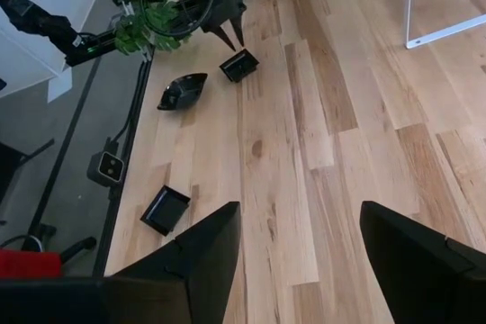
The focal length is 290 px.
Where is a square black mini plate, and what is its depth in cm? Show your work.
Location: (168, 206)
Edge pixels: (154, 228), (178, 192)
Size in pixels = sqrt((178 - 154)**2 + (228 - 192)**2) = 43 px
Real size ~ 6.1 cm
Depth = focal length * real size / size in pixels = 290 * 6.1 / 43 = 41.1 cm
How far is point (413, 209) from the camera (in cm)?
33.4
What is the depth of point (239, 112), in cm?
50.3
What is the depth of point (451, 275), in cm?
5.9
